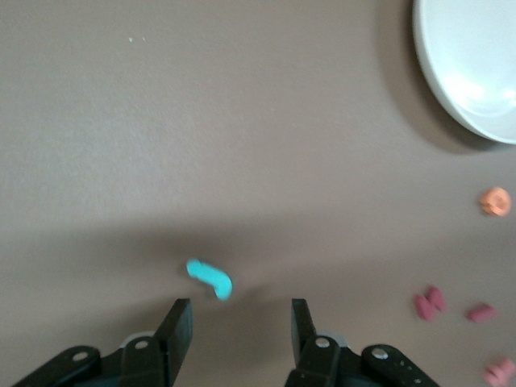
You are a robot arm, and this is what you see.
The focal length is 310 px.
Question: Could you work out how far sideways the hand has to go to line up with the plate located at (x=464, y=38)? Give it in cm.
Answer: 18.5cm to the right.

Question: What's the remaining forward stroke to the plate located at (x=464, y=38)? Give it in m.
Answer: About 0.119m.

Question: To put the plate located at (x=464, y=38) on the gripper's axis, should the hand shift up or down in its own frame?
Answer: Up.

